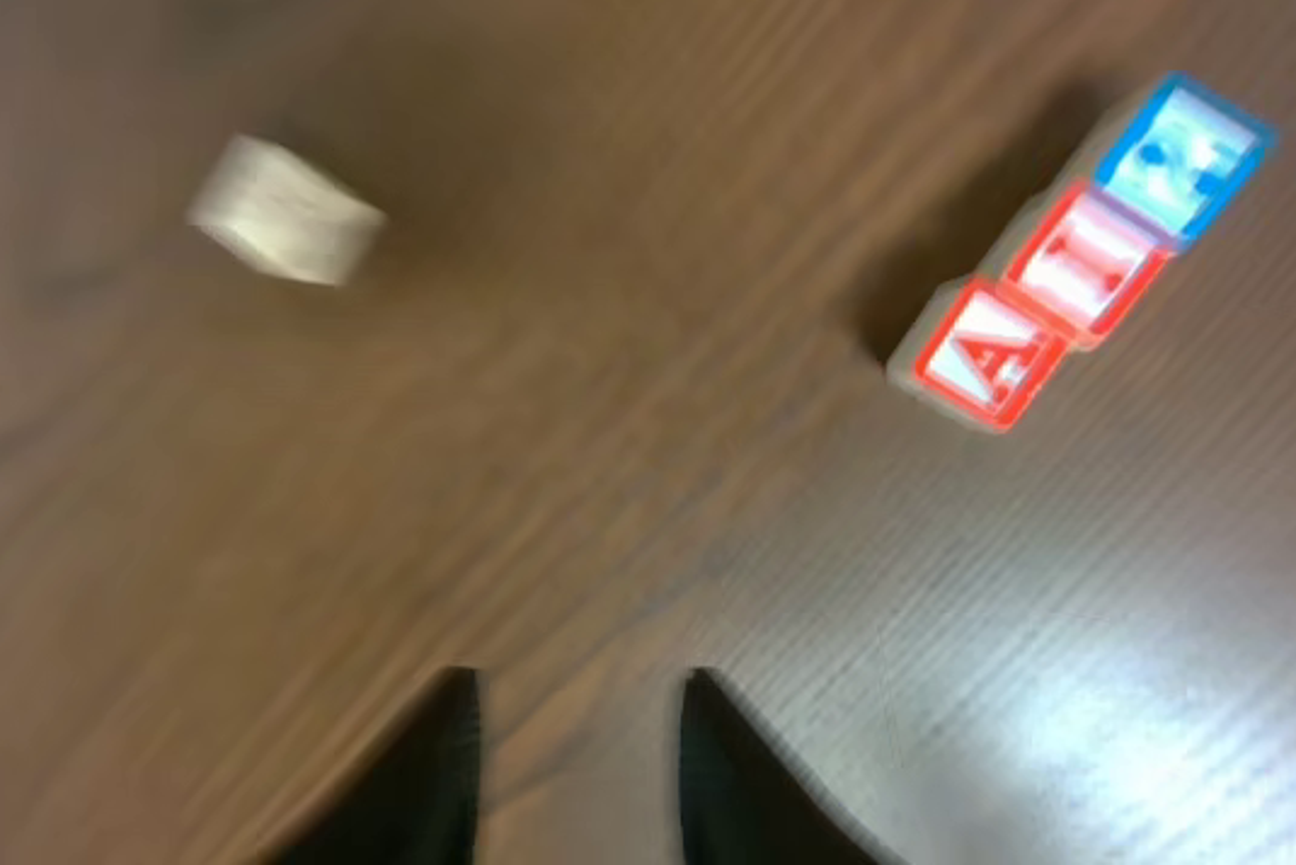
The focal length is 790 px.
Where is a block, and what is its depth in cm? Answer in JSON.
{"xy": [272, 209], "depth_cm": 23.4}
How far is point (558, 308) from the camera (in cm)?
25.2
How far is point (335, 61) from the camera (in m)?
0.259
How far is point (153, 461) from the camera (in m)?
0.282
